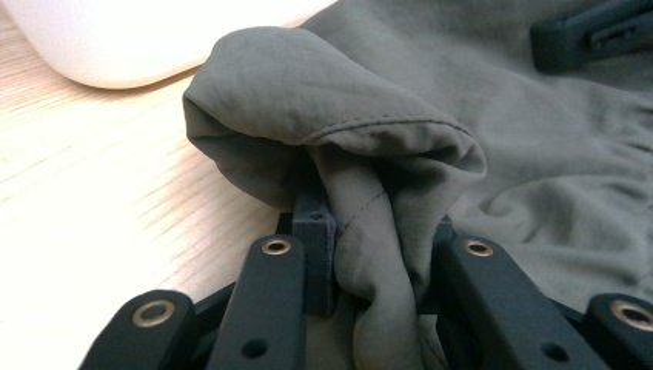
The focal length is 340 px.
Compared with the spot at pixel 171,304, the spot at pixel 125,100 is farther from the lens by 0.087 metres.
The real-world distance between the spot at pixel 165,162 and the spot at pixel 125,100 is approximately 0.040 metres.
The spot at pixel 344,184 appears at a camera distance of 0.082 metres.
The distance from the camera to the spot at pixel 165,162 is 0.132 metres.
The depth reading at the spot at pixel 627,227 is 0.126 metres.
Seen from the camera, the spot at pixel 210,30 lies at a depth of 0.152 metres.
